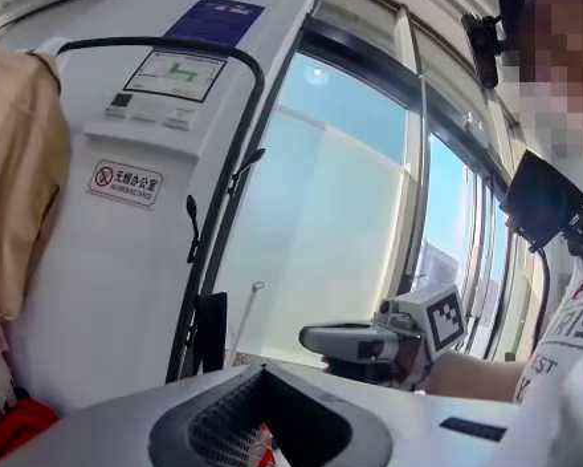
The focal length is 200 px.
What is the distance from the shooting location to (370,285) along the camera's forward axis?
1.07 metres

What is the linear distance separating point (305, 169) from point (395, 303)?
2.981ft

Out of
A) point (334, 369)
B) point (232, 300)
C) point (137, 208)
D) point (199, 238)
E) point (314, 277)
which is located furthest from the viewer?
point (314, 277)

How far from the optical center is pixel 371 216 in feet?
3.69

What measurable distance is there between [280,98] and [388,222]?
92.7 cm

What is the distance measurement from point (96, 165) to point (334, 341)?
2.673 feet

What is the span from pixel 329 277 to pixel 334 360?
32.86 inches

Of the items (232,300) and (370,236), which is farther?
(370,236)

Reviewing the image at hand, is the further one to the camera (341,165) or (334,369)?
(341,165)

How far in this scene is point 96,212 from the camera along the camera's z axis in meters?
0.46

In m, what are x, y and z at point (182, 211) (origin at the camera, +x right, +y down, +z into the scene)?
(-0.302, -0.069, 0.513)

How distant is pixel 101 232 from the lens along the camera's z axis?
1.495 feet

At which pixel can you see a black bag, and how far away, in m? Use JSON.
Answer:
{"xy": [211, 333], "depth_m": 0.300}

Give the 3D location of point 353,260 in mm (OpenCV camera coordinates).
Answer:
(331, 139, 1059)

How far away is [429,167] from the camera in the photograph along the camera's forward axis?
123.3 centimetres

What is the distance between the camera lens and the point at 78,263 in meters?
0.42

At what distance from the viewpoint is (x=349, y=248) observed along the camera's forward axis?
1060 mm

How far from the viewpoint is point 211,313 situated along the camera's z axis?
0.31m
